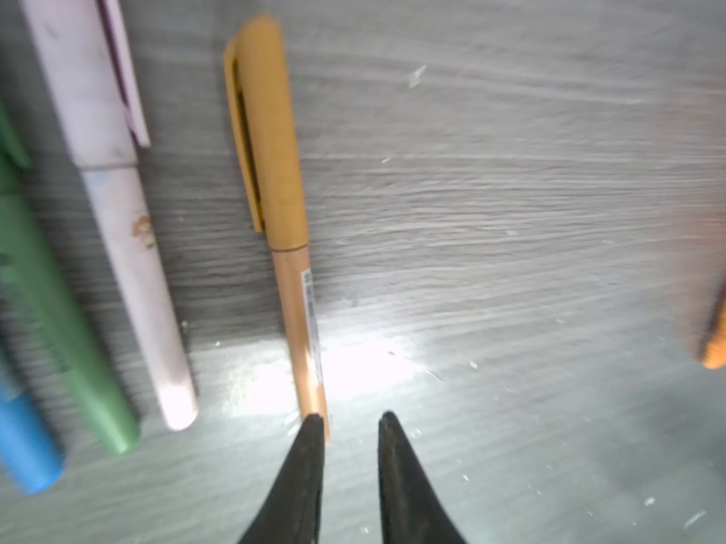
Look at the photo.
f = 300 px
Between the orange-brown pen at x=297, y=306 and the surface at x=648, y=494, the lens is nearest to the orange-brown pen at x=297, y=306.
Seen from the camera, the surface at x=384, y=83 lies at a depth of 0.102 m.
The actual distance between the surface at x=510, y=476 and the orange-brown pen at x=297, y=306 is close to 0.181 m.
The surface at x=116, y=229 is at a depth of 0.077 m.
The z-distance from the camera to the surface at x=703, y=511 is 0.339 m.
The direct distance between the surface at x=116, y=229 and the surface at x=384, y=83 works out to 0.091 m.
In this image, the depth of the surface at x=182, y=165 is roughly 0.087 m.
